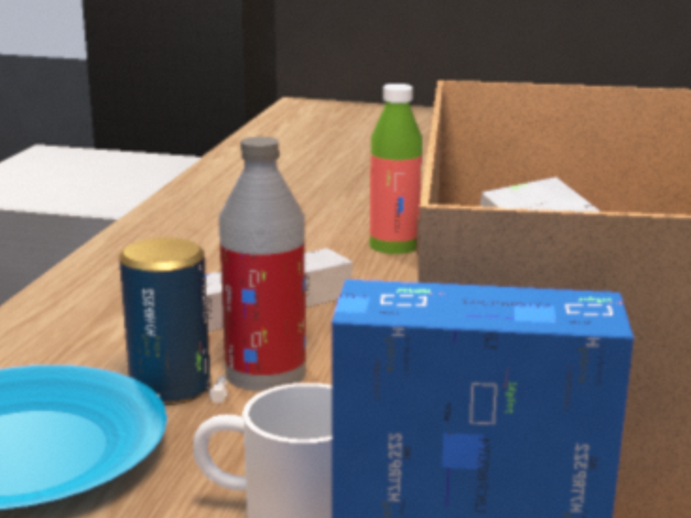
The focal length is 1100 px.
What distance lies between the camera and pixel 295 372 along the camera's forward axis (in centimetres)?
91.6

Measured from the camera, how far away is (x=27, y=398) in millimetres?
877

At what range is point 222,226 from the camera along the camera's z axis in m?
0.876

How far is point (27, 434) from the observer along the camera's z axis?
32.83 inches

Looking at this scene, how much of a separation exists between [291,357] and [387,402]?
1.133 ft

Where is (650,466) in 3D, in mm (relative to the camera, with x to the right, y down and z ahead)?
(198, 135, 702)

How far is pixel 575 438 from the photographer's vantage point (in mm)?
563

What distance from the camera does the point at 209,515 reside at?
73.9cm

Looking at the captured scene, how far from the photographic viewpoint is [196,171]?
4.978ft

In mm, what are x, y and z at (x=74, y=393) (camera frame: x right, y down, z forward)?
(-215, 107, 881)

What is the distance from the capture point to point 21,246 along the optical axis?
84.79 inches

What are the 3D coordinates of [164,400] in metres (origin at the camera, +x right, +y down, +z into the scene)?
(-0.144, 0.113, 0.879)

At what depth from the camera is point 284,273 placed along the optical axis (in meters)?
0.878
